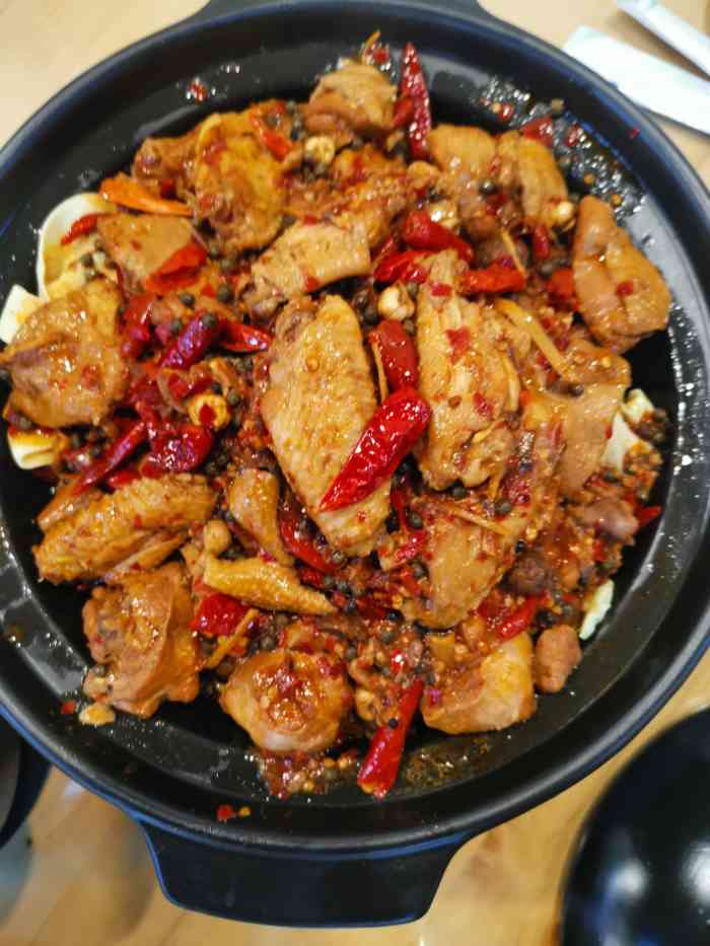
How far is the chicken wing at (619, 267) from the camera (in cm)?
28.8
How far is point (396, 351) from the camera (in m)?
0.271
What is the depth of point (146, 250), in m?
0.289
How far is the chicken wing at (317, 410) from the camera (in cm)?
26.1
